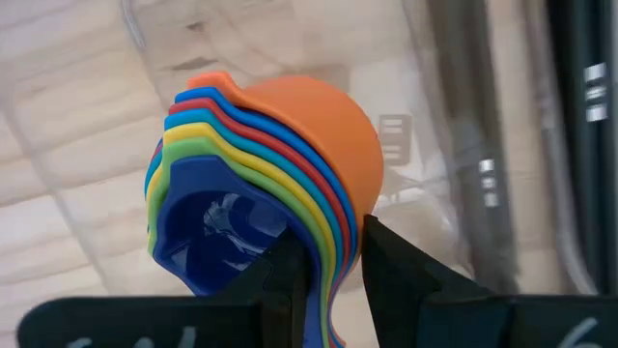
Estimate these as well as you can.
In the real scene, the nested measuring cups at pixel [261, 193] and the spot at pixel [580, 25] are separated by 0.190 meters, point to point.
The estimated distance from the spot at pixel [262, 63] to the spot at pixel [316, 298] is 0.138 meters.
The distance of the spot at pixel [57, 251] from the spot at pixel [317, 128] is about 0.236 meters.
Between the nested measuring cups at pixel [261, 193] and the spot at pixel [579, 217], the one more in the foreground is the nested measuring cups at pixel [261, 193].
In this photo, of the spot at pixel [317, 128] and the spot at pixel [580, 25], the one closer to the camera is the spot at pixel [317, 128].
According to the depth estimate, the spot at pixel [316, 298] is 0.096 meters from the camera.
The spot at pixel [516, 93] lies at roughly 0.176 meters from the camera.
